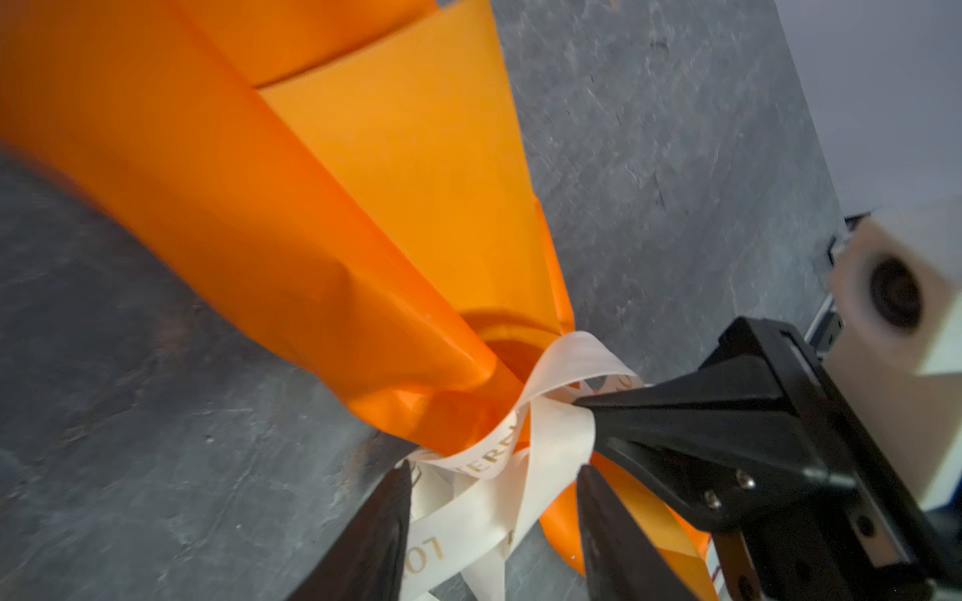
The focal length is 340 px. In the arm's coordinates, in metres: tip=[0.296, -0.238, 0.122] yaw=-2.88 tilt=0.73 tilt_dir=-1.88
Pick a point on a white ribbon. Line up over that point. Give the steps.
White ribbon: at (482, 493)
Going straight down, the gripper lands at: (419, 435)
Offset right in the picture ≈ 0.025 m
Offset up in the picture ≈ -0.022 m
Picture right, in the arm's axes = (cos(yaw), sin(yaw)) = (cos(-2.88), sin(-2.88)) = (-0.966, -0.259)
Picture up, in the arm's axes = (-sin(yaw), cos(yaw)) = (0.259, -0.966)
Move = offset right × picture right + offset up × picture up = 0.025 × (-0.966, -0.259) + (-0.022) × (0.259, -0.966) = (-0.030, 0.015) m
New position = tip + move = (0.296, -0.238) + (-0.030, 0.015) = (0.266, -0.223) m
Distance to move = √((-0.030)² + 0.015²) = 0.034 m
Lined up before the move (within 0.02 m)? 0.034 ≥ 0.02, so no
